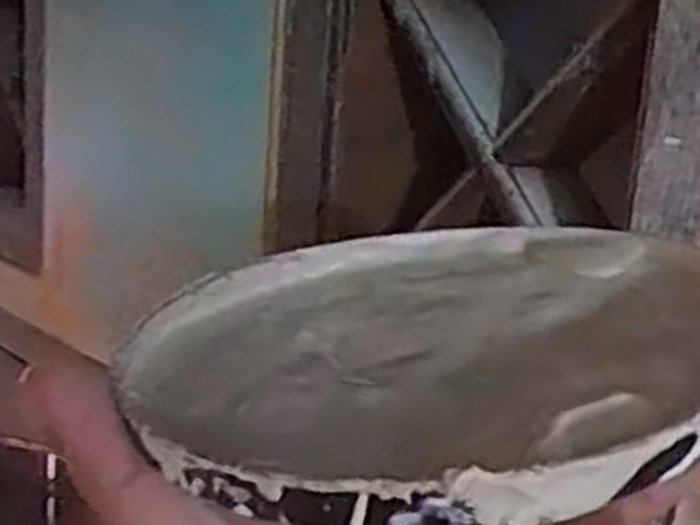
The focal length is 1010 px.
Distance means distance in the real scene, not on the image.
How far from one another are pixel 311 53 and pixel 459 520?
0.460 metres

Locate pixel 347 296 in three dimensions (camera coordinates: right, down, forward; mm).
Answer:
(-1, 10, 293)

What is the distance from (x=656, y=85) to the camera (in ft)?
1.420

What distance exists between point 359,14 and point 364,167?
0.091 m

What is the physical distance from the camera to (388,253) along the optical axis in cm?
30.2

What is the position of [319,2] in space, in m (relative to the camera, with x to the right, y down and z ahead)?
(-0.017, -0.150, 0.589)

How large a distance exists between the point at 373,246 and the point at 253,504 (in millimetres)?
132

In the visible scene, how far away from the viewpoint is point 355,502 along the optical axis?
17.3 centimetres

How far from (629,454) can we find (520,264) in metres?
0.126

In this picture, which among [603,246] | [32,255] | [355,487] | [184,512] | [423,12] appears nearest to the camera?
[355,487]

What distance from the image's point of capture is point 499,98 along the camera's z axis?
0.574 meters

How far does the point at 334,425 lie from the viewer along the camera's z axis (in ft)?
0.730

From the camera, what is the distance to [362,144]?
0.615 metres

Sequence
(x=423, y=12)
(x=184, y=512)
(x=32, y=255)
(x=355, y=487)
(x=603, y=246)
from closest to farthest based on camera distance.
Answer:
1. (x=355, y=487)
2. (x=184, y=512)
3. (x=603, y=246)
4. (x=423, y=12)
5. (x=32, y=255)

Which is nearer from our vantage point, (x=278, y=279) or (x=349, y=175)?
(x=278, y=279)

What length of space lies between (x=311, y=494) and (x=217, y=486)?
21 mm

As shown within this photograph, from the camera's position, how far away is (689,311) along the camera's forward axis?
235 mm

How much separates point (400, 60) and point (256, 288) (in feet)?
1.134

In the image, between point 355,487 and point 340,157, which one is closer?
point 355,487

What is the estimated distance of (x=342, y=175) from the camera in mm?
615

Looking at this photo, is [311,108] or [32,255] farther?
[32,255]

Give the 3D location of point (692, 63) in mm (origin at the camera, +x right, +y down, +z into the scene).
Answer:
(141, -82, 415)

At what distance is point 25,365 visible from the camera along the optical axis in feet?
3.573
